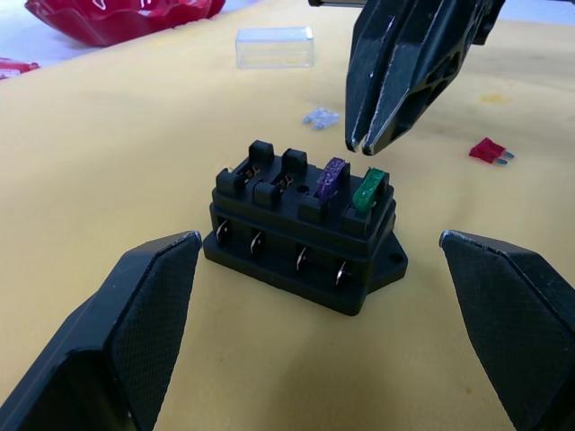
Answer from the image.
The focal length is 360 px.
Which is the more distant of the purple fuse located at (332, 178) and pixel (330, 128)? Answer in a sentence.
Answer:
Between the purple fuse located at (332, 178) and pixel (330, 128), the one lying at greater depth is pixel (330, 128).
distance from camera to the green fuse located at (367, 190)? Use mm. Answer in a sentence.
Answer:
The camera sees the green fuse located at (367, 190) at a depth of 116 mm.
Depth estimate for pixel (283, 135), please. Use mm. Answer in a sentence.
Answer:
The depth of pixel (283, 135) is 218 mm.
Estimate the distance that separates the green fuse located at (367, 190) and the purple fuse located at (332, 178). Use mm. Answer in a sentence.
Answer:
From the green fuse located at (367, 190) to the purple fuse located at (332, 178) it is 14 mm.
Along the optical axis, what's the offset from pixel (369, 382) to pixel (187, 37)? Use mm. Answer in a sentence.
Answer:
The range offset of pixel (187, 37) beyond pixel (369, 382) is 280 mm.
